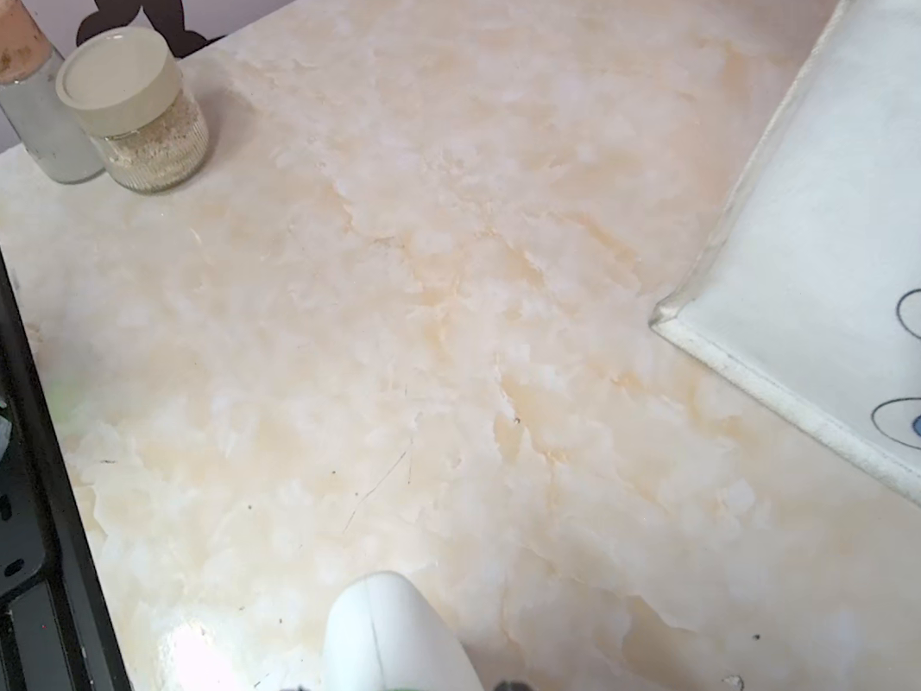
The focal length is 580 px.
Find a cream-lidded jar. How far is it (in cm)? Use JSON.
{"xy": [123, 93], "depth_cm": 37.6}
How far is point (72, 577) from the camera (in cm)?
31.2
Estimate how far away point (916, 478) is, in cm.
27.2
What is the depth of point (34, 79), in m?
0.392
